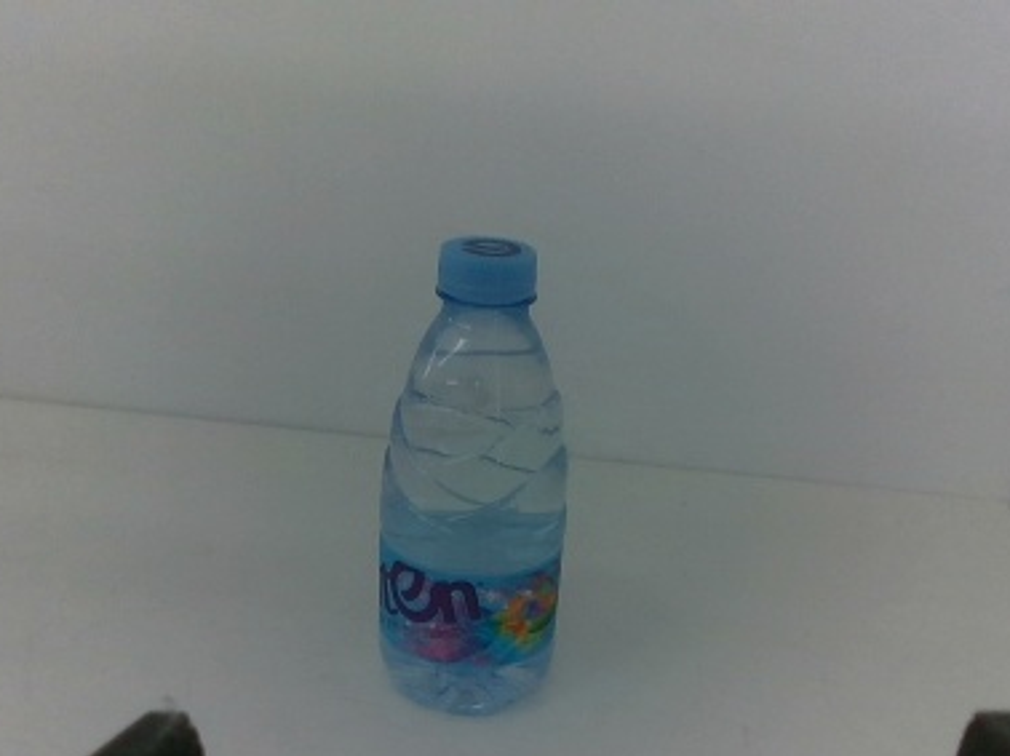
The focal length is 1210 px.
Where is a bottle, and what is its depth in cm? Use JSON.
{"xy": [476, 455], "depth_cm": 39.6}
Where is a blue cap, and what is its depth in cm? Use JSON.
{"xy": [490, 265], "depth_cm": 37.8}
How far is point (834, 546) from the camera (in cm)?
60.0
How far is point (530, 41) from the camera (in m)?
0.580
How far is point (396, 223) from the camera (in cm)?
62.4
